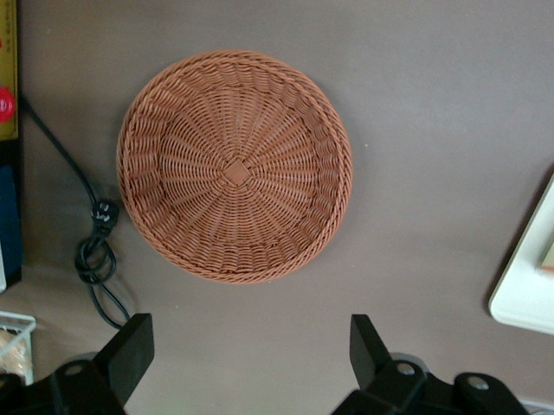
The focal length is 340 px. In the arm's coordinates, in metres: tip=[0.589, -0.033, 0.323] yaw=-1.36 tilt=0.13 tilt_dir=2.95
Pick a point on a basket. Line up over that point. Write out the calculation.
Basket: at (235, 156)
Going straight down, the gripper lands at: (280, 186)
Offset right in the picture ≈ -0.059 m
Offset up in the picture ≈ 0.041 m
Picture right, in the arm's axes = (cos(yaw), sin(yaw)) = (cos(-1.36), sin(-1.36)) = (0.209, -0.978)
Picture up, in the arm's axes = (-sin(yaw), cos(yaw)) = (0.978, 0.209)
Move = offset right * picture right + offset up * picture up = -0.059 * (0.209, -0.978) + 0.041 * (0.978, 0.209) = (0.028, 0.066) m
New position = tip + move = (0.589, -0.033) + (0.028, 0.066) = (0.617, 0.033) m
Length of the move = sqrt(0.028^2 + 0.066^2) = 0.072 m
Lined up already (within 0.02 m)? 0.072 >= 0.02, so no
